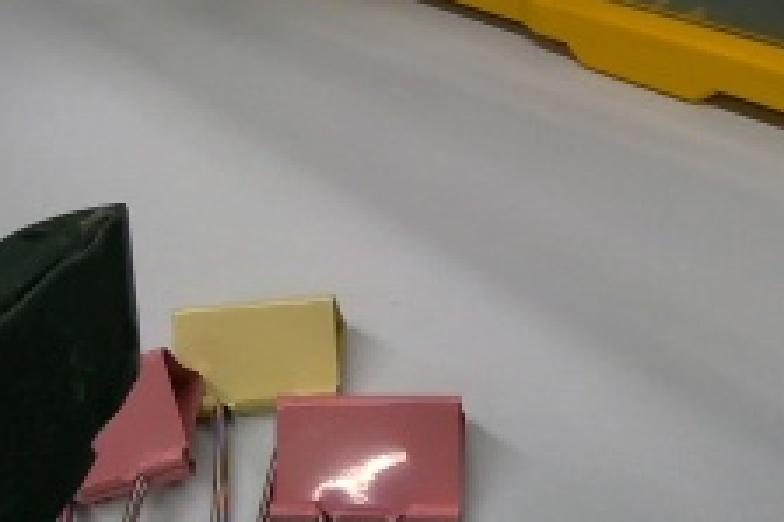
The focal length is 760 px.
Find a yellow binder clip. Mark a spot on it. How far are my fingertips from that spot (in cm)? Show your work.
Where the fingertips would meet: at (490, 216), depth ≈ 11.2 cm
Yellow binder clip: at (260, 348), depth ≈ 19.0 cm
Forward = object depth − fingertip depth = 19.0 − 11.2 = 7.8 cm
Right of the fingertips ≈ -5.1 cm
Down from the fingertips ≈ 3.8 cm
Total distance = √(forward² + right² + down²) = √(7.8² + (-5.1)² + 3.8²) = 10.1 cm
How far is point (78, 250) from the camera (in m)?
0.076
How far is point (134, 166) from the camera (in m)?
0.279
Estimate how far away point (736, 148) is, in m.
0.256
